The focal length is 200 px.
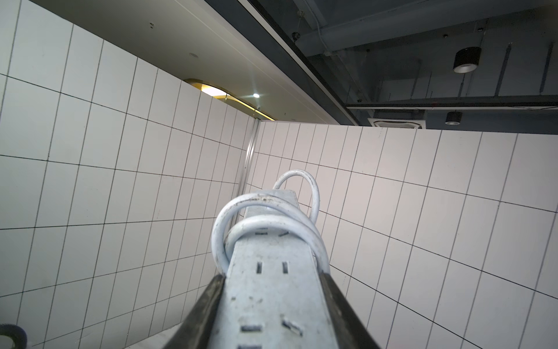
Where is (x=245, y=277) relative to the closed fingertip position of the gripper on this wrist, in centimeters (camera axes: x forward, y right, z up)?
(-0.9, -1.2, 0.8)

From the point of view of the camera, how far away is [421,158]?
559mm

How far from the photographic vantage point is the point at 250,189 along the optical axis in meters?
1.007

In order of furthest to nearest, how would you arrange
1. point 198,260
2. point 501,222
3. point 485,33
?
point 485,33 > point 198,260 > point 501,222

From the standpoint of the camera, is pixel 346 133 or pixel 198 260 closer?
pixel 346 133

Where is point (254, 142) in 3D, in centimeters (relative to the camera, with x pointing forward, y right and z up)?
(102.3, -8.9, 15.7)

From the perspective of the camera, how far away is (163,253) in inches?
31.20

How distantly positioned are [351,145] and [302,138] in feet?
0.709

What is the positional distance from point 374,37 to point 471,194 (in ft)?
7.340

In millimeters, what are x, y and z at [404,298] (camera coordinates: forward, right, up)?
(537, 367, -318)

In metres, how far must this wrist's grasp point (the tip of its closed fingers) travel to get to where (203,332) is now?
0.039

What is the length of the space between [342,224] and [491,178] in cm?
38.3

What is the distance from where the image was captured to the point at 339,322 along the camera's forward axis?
67 millimetres

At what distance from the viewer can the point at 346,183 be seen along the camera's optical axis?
69.7cm

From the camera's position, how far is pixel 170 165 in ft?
2.440

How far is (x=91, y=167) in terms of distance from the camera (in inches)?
22.62

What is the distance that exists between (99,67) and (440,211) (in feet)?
3.274

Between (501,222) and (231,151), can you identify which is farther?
(231,151)

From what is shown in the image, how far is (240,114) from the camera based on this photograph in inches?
37.15

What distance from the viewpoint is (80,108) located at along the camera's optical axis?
0.533 metres

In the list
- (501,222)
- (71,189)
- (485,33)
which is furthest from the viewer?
(485,33)

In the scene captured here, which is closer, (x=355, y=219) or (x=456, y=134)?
(x=456, y=134)

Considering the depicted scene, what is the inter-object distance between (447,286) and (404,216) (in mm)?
173

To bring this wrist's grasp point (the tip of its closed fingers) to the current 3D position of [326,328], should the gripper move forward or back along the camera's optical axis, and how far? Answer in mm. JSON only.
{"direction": "back", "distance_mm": 28}

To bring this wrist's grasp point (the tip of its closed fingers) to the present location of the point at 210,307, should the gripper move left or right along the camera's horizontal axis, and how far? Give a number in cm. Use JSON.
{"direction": "left", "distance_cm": 2.3}

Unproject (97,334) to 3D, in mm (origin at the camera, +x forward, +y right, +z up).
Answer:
(672, -601, -516)

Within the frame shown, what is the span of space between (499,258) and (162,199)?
3.208 ft
